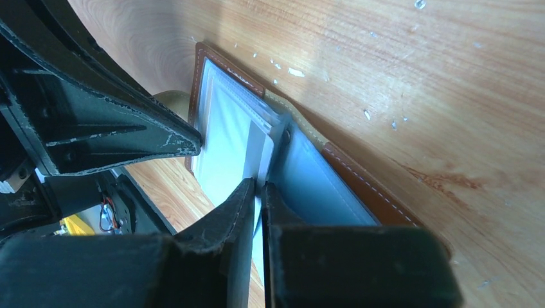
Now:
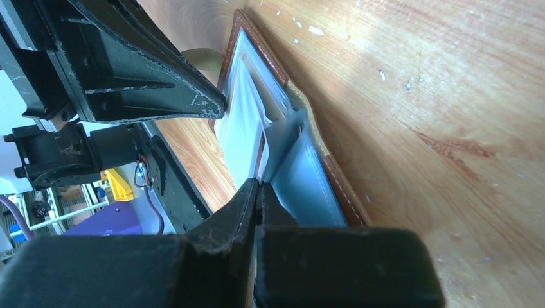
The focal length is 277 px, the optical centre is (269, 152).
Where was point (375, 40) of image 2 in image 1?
[357, 83]
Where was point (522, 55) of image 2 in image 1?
[496, 98]
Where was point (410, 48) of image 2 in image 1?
[393, 90]
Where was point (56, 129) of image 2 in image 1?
[14, 190]
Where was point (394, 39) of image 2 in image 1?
[376, 82]
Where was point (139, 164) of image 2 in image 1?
[104, 206]
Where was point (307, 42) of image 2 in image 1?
[287, 83]
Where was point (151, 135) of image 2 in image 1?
[117, 175]
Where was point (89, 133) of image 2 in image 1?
[43, 180]
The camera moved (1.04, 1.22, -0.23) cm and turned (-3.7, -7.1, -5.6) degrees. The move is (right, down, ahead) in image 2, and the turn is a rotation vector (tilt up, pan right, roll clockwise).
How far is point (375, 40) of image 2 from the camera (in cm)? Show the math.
Match in image 1: (357, 83)
Lens distortion: small
Corrected for the turn = (357, 83) rotated by (3.7, 7.1, 5.6) degrees = (406, 71)
Disparity in x = 406 − 375 = 31 px
Pixels from centre = 406 − 269 = 137 px
Depth = (focal length × move right − pixels from centre × move ahead) / disparity = (277 × 1.04 − 137 × (-0.23)) / 31 = (288.08 − (-31.51)) / 31 = 319.59 / 31 = 10.3 cm
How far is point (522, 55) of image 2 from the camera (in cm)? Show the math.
Match in image 1: (496, 98)
Lens distortion: small
Corrected for the turn = (496, 98) rotated by (3.7, 7.1, 5.6) degrees = (570, 99)
Disparity in x = 570 − 522 = 48 px
Pixels from centre = 570 − 269 = 301 px
Depth = (focal length × move right − pixels from centre × move ahead) / disparity = (277 × 1.04 − 301 × (-0.23)) / 48 = (288.08 − (-69.23)) / 48 = 357.31 / 48 = 7.4 cm
